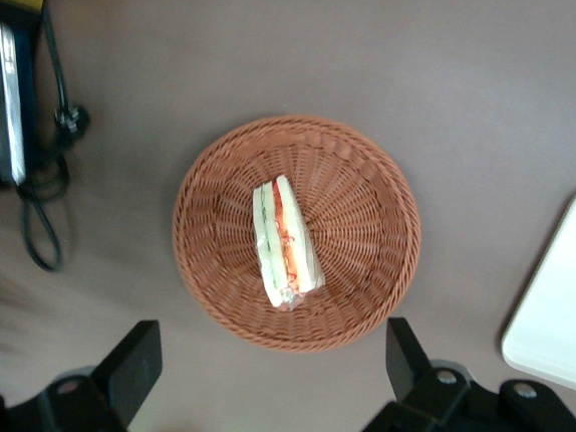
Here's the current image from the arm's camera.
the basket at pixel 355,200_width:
29.3 cm
